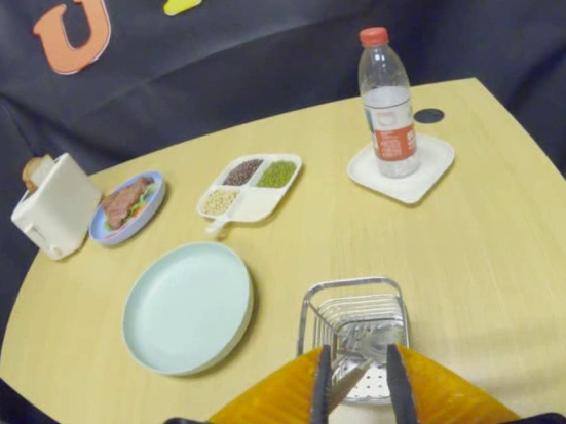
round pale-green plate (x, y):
(188, 307)
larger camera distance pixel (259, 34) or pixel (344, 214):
pixel (259, 34)
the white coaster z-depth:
427 millimetres
